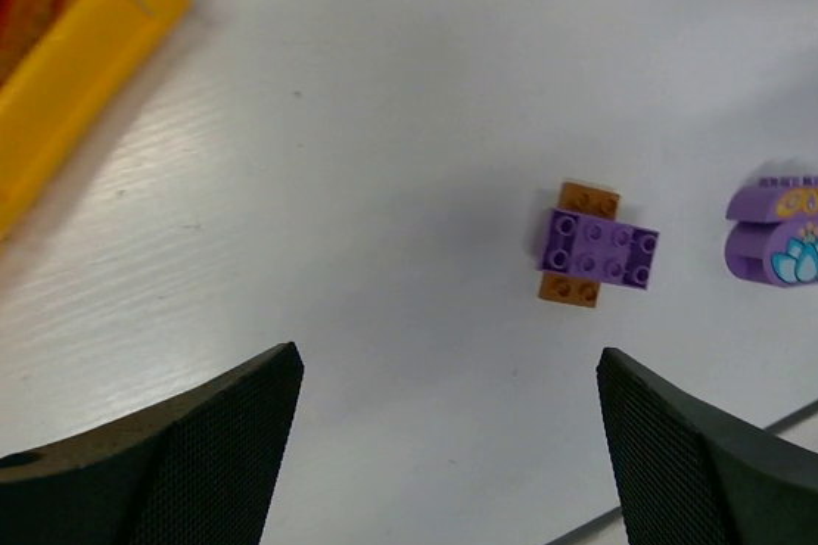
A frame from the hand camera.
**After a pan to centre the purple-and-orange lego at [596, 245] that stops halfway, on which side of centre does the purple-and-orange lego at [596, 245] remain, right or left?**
Right.

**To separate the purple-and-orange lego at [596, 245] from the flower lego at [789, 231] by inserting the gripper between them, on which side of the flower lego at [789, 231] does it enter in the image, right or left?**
Left.

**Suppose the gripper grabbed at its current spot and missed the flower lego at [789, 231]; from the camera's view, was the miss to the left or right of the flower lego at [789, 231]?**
Left.

